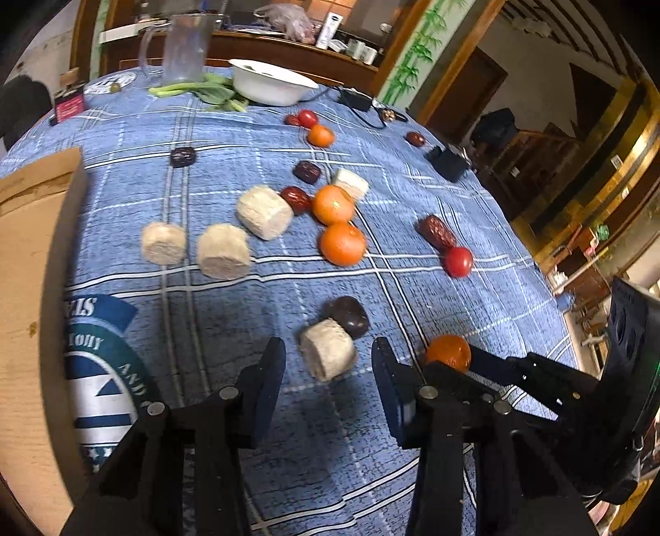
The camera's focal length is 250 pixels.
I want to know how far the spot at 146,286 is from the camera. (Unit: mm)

~124mm

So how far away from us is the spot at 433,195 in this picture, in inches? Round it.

~12in

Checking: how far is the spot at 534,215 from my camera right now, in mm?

~1649mm

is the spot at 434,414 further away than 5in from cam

no

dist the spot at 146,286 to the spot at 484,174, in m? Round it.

~3.43m

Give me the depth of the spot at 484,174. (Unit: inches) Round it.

~101in

